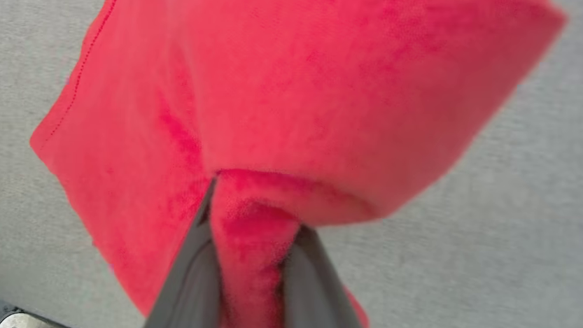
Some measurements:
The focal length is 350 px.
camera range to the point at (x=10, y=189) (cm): 22
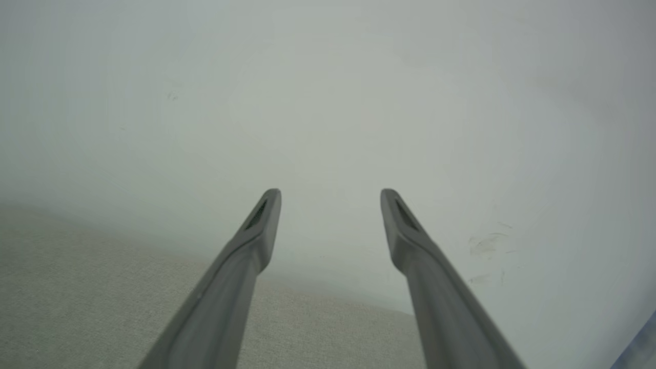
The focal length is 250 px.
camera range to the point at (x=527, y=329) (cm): 61
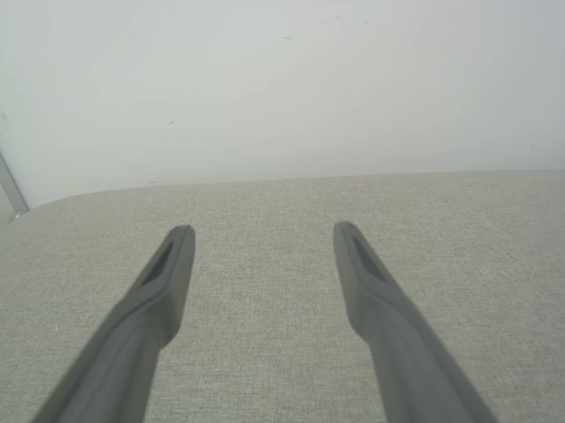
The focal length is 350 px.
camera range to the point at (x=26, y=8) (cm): 53
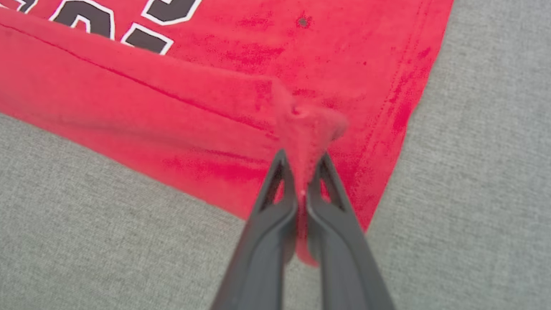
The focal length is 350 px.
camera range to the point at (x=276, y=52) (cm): 20
